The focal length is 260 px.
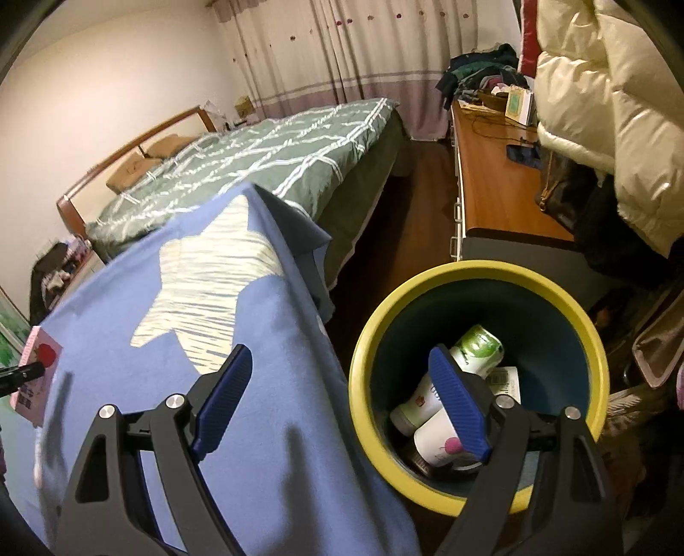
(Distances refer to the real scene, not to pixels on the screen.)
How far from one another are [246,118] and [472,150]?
314.6cm

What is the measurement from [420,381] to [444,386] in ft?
0.678

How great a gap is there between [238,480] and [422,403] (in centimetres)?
21.5

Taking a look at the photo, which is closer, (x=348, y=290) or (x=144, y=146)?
(x=348, y=290)

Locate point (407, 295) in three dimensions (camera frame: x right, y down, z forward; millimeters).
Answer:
(63, 15, 241)

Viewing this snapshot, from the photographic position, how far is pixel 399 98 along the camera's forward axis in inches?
85.04

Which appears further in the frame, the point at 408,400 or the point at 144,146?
the point at 144,146

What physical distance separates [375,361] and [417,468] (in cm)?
14.8

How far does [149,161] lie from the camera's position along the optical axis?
1706 mm

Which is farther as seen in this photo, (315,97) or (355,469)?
(315,97)

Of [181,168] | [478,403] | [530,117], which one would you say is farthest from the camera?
[181,168]

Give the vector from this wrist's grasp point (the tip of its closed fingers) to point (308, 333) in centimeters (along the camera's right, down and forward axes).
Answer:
(-2.5, 0.5, 7.0)

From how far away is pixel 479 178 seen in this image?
60.4 centimetres

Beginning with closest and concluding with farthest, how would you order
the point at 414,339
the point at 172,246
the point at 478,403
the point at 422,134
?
the point at 478,403, the point at 414,339, the point at 172,246, the point at 422,134

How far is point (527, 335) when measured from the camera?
237 millimetres

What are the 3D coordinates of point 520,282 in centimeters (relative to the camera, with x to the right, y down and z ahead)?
(18.5, 0.3, 22.4)

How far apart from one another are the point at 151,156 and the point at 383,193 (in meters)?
2.152

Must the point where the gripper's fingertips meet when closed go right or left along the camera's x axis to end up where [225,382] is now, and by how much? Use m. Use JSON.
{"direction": "left", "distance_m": 0.044}

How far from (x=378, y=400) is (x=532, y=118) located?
150.6cm

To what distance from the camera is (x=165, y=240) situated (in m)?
0.312

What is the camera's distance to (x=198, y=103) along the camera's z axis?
221.7 centimetres

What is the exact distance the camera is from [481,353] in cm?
24.7

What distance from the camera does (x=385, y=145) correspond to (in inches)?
55.51

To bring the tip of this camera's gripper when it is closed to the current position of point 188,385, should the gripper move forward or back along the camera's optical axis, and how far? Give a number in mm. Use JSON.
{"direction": "forward", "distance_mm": 33}

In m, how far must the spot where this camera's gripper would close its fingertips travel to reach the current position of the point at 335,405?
0.064

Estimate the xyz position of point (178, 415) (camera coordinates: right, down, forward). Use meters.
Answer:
(-0.051, 0.042, 0.063)

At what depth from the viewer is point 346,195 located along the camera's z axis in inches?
39.35
